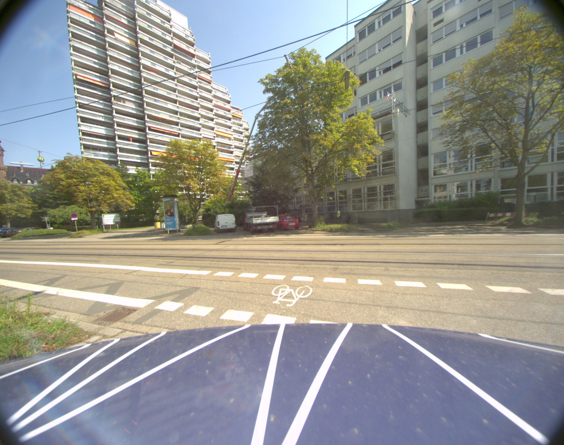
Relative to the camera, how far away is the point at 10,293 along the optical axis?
5126 millimetres

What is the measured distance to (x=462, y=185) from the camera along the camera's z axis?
2650 centimetres

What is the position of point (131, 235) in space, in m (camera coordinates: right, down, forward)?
(-17.34, 1.24, 22.66)

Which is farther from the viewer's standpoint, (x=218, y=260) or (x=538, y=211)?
(x=538, y=211)

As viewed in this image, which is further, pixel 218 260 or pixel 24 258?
pixel 24 258

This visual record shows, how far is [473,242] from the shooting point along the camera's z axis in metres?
7.85

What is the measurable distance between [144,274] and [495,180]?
101 ft

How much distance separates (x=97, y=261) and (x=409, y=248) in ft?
41.3

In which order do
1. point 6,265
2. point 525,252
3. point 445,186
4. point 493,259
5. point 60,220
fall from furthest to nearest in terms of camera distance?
point 60,220, point 445,186, point 6,265, point 525,252, point 493,259

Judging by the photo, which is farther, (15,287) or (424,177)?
(424,177)

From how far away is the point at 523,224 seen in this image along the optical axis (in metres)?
11.1

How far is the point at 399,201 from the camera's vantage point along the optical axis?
20.9 m

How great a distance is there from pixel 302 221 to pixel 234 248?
58.6 ft

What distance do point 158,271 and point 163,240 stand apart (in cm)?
1034

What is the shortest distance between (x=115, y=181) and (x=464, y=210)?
4194cm

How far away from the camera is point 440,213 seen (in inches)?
700

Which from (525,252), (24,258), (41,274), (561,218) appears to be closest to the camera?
(525,252)

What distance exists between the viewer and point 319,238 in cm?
1108

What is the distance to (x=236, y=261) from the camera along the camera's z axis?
23.0ft

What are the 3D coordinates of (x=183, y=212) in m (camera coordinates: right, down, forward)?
(-14.13, -1.71, 27.97)

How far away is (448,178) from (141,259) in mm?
30241

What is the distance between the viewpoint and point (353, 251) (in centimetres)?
714

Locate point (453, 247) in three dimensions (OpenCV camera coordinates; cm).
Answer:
(592, 80, 690)
